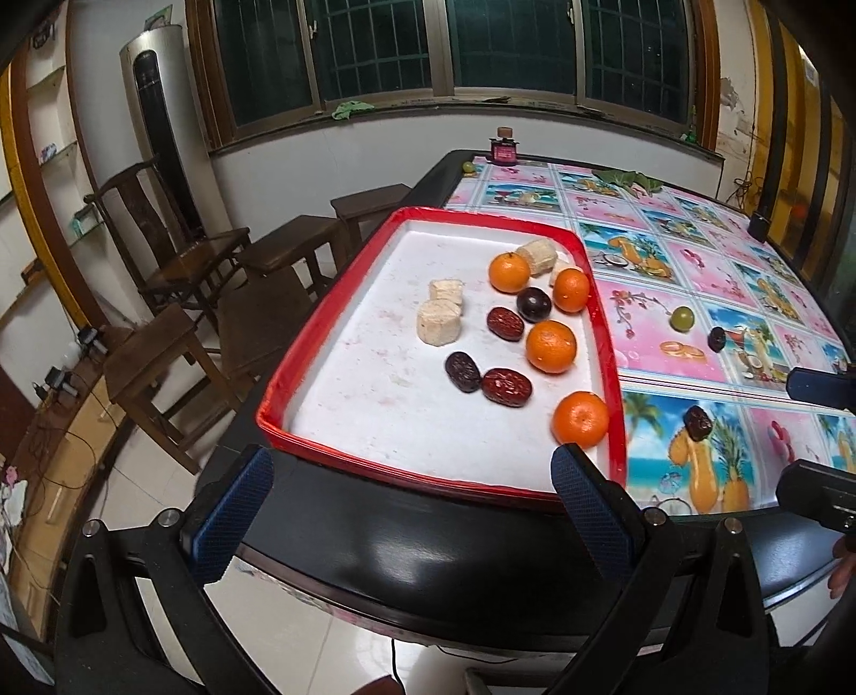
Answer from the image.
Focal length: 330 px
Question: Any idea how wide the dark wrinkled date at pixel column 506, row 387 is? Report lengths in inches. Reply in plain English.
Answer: A grasp on the dark wrinkled date at pixel column 506, row 387 requires a jaw opening of about 0.9 in.

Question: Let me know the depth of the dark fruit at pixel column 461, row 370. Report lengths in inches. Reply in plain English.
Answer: In this image, the depth of the dark fruit at pixel column 461, row 370 is roughly 8.0 in.

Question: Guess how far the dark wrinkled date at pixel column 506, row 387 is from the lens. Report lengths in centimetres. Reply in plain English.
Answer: In this image, the depth of the dark wrinkled date at pixel column 506, row 387 is roughly 19.1 cm.

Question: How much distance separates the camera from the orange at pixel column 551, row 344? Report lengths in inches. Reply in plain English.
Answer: The camera sees the orange at pixel column 551, row 344 at a depth of 7.8 in.

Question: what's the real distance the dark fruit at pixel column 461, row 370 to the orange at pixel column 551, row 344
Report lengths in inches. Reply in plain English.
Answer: In the real scene, the dark fruit at pixel column 461, row 370 and the orange at pixel column 551, row 344 are separated by 2.4 in, point to point.

